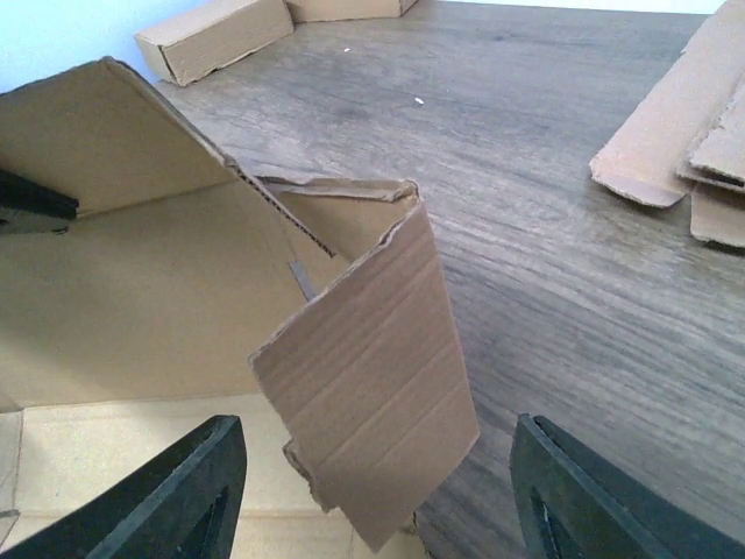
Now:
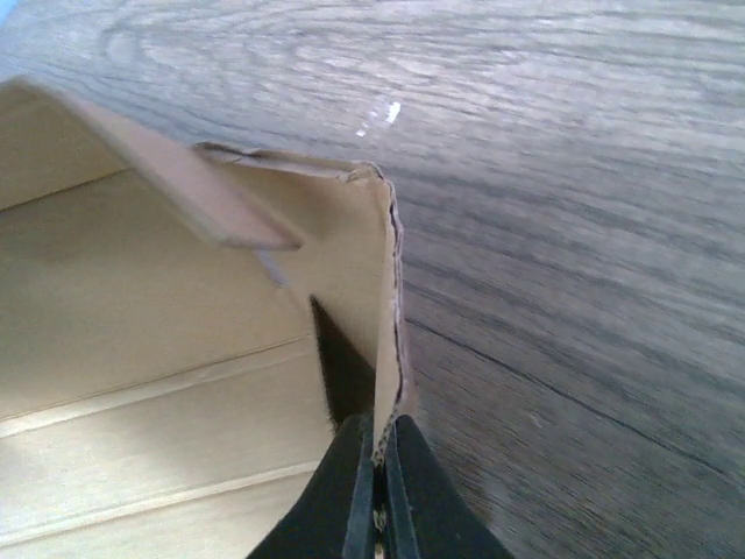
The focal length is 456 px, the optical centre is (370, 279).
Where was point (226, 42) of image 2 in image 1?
hidden
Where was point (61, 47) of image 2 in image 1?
hidden
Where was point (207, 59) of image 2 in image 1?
hidden
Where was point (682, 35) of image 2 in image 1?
[572, 301]
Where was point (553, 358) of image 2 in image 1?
[431, 521]
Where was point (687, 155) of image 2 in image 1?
[558, 387]
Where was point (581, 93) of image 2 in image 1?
[499, 320]
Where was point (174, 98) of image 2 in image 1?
hidden
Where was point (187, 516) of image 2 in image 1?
out of view
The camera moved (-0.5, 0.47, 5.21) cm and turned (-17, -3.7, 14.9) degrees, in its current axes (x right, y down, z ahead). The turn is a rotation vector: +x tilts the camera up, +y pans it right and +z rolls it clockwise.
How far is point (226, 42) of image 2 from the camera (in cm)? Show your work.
Same point in image 1: hidden, so can't triangulate
Estimated depth ≈ 28.5 cm
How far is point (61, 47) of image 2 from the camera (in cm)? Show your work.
Same point in image 1: hidden, so can't triangulate
Estimated depth ≈ 38.3 cm
